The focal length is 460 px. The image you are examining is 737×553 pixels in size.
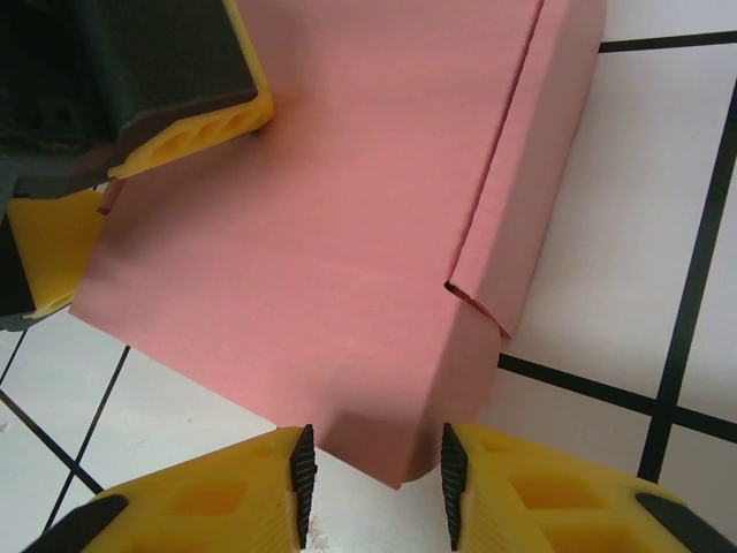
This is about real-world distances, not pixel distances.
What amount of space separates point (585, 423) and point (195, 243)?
0.388 feet

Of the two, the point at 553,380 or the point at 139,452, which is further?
the point at 139,452

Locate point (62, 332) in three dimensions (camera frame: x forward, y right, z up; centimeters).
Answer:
(23.7, -16.0, -2.7)

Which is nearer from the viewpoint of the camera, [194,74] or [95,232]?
[194,74]

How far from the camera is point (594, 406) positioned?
0.354 ft

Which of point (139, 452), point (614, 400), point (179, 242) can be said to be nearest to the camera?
point (614, 400)

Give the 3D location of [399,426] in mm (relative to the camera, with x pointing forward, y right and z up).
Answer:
(90, 6, -29)

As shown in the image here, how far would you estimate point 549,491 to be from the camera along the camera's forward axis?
7.1 cm

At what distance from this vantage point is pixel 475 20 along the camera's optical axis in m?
0.107

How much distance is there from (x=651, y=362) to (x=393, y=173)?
7.5 centimetres

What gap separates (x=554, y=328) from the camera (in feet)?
0.388

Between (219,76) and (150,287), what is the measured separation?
0.075m

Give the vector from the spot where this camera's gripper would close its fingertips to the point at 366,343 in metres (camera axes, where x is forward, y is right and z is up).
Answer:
(0.005, -0.002, 0.021)

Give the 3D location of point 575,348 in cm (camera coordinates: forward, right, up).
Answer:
(11.4, 5.2, -1.7)

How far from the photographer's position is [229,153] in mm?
141

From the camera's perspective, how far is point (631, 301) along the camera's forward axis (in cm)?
11.1

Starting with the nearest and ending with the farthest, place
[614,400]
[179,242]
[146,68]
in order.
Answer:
[146,68]
[614,400]
[179,242]

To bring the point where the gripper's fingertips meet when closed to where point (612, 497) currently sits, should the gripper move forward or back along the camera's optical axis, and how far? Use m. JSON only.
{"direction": "back", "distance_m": 0.031}

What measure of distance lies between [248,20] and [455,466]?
0.497ft

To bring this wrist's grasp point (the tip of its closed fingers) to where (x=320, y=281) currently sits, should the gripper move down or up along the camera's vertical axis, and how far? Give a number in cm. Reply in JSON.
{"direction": "up", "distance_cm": 3.4}

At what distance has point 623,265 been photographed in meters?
0.115

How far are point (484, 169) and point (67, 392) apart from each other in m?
0.222

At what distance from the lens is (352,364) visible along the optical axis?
9.9cm

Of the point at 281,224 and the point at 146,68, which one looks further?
the point at 281,224

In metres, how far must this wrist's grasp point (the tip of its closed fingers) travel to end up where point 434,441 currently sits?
0.012

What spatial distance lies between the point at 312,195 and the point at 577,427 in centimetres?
8.7

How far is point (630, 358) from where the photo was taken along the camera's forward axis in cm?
10.7
